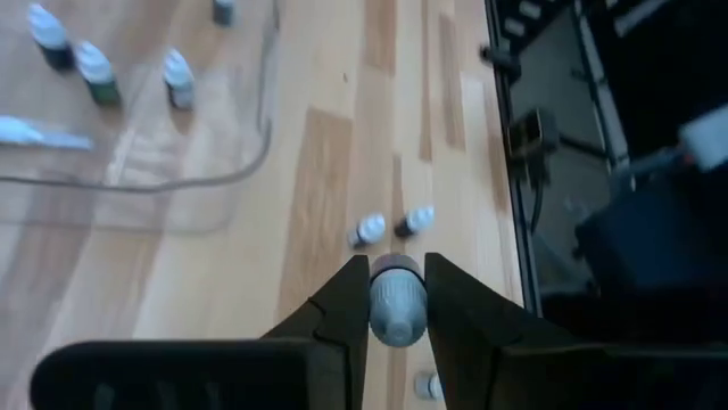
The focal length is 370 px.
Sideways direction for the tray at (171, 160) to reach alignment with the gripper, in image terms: right.
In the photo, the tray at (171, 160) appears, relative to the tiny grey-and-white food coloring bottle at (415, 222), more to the left.
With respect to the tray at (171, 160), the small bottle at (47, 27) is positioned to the left in the frame.
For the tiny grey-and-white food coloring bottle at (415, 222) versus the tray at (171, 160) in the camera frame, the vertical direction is down.
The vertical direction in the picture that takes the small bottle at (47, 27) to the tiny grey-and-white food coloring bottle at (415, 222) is down.
